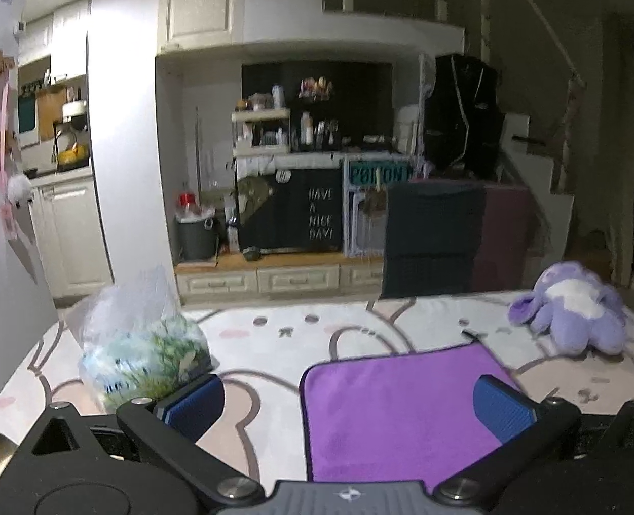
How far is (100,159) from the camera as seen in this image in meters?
1.89

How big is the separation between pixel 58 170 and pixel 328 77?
1.80 meters

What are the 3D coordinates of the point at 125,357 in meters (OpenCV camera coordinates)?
(-0.238, 0.117, 0.414)

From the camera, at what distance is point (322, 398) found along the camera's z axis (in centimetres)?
44.9

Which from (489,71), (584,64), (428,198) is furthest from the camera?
(584,64)

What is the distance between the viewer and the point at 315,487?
0.06 meters

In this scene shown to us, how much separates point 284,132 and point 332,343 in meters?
1.75

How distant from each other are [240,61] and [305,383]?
2255 millimetres

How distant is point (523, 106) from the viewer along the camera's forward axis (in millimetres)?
1937

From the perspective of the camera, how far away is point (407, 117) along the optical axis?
212.2 cm

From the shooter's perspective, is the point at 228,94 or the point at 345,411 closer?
the point at 345,411

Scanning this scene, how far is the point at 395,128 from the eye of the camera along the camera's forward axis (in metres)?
2.34

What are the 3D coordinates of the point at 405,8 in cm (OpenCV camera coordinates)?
(44.7, -138.6, 172.0)

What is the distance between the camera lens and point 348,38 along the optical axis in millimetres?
1736

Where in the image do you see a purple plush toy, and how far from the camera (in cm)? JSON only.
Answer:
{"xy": [573, 310], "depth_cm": 50.8}

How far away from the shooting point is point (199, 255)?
7.318ft

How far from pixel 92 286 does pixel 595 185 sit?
3.88 m

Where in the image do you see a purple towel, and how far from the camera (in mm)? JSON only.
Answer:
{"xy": [401, 406], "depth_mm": 428}

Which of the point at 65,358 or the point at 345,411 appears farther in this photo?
the point at 65,358
